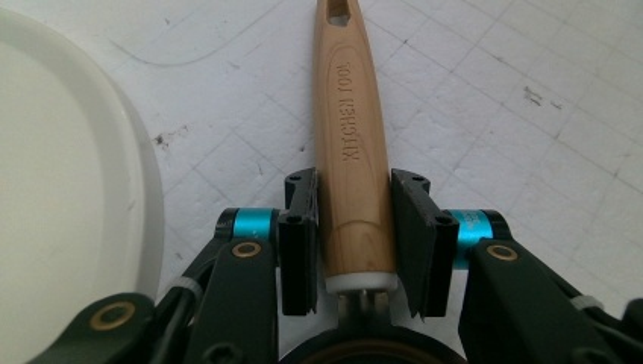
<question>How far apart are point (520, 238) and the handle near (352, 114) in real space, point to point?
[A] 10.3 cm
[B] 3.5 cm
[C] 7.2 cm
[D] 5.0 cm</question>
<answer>C</answer>
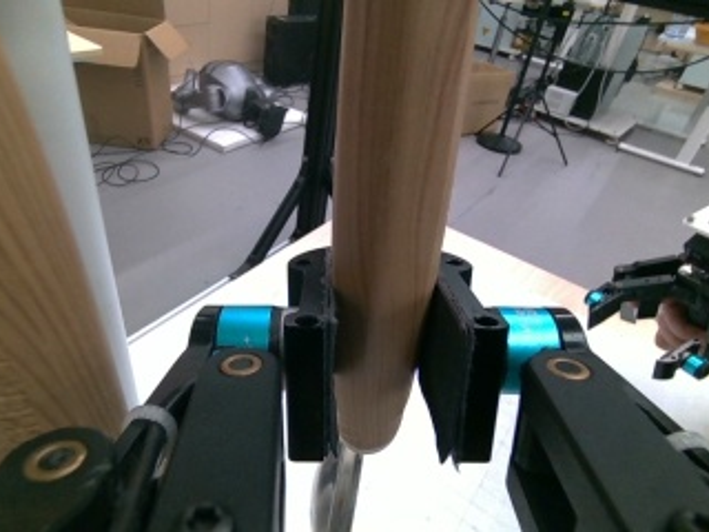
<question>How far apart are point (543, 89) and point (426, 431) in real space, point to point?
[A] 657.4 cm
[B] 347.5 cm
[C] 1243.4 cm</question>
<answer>B</answer>
